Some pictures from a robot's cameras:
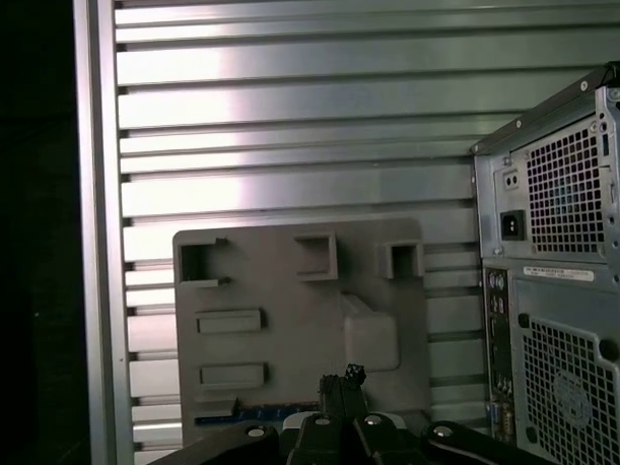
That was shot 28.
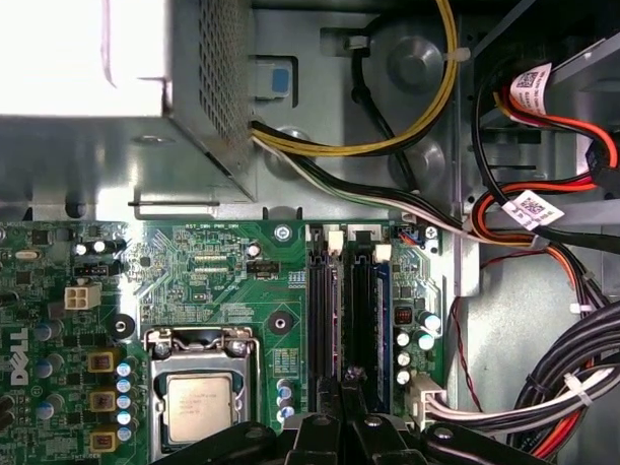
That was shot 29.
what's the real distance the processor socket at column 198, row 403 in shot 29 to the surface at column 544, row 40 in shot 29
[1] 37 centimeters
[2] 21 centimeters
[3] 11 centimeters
2

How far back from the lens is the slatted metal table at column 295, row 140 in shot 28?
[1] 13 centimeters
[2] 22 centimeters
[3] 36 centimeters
3

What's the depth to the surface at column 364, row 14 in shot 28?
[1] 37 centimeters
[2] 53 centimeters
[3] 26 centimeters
1

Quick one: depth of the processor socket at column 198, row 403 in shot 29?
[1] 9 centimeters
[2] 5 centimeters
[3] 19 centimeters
3

